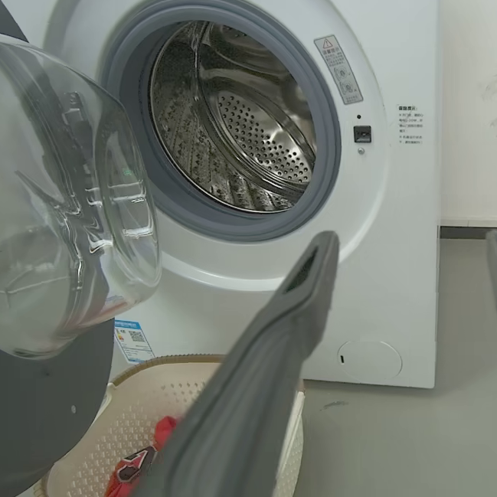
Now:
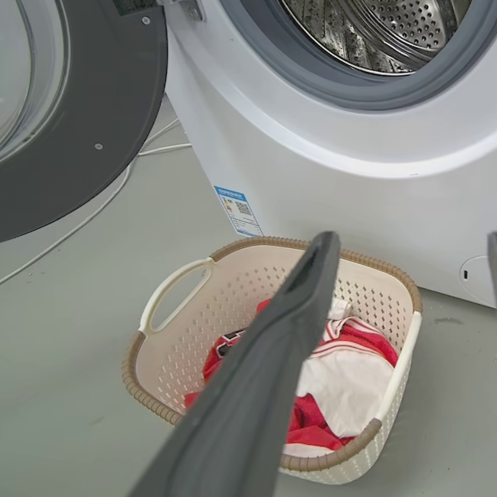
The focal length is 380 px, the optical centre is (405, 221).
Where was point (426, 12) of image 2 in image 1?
[295, 157]
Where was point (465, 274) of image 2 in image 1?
[342, 359]
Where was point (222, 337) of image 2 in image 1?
[123, 460]
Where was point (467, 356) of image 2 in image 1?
[354, 429]
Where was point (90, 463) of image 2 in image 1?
out of view
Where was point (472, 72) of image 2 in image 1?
[321, 212]
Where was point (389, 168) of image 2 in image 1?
[271, 282]
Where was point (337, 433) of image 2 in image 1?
out of view
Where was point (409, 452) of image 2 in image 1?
out of view
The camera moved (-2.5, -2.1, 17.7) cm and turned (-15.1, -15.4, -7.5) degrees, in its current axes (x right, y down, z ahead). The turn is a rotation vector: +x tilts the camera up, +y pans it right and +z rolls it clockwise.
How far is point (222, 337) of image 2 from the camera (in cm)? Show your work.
In image 1: (123, 460)
Lens distortion: too large to triangulate
Estimated depth ~ 53.5 cm
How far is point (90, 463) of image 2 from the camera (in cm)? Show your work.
In image 1: out of view, so can't triangulate
Estimated depth ~ 46.9 cm
